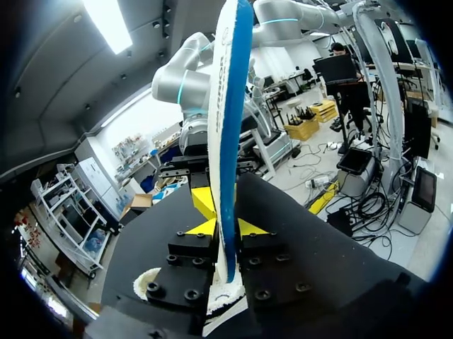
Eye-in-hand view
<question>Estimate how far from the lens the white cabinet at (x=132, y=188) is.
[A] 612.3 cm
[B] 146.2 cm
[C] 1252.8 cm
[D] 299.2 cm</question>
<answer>[D]</answer>
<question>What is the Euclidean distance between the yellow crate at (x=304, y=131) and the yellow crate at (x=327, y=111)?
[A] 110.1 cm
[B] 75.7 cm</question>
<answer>[B]</answer>
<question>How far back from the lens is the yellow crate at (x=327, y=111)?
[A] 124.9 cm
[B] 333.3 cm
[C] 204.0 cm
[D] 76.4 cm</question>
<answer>[C]</answer>
